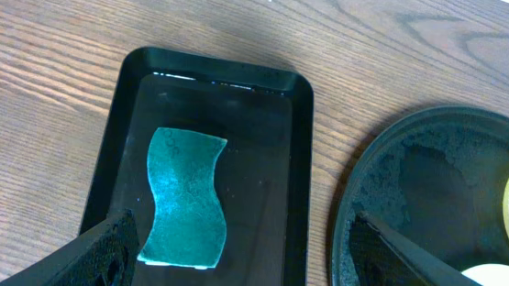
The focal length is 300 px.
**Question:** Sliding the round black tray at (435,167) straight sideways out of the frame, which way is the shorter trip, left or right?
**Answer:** Right

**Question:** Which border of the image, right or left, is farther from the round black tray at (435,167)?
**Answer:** Left

